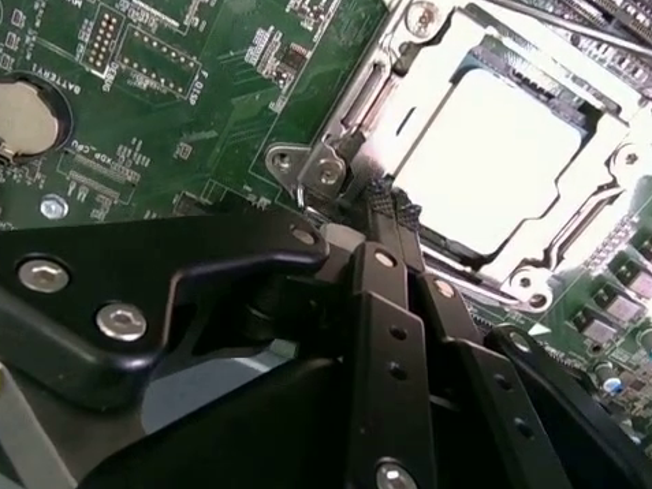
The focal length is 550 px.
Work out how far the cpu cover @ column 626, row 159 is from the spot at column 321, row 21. approx 9.1 cm
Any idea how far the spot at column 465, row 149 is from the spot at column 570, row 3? approx 4.3 cm
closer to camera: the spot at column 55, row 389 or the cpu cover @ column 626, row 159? The closer one is the spot at column 55, row 389.
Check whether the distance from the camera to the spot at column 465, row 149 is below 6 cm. no
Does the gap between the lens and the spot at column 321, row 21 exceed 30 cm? no
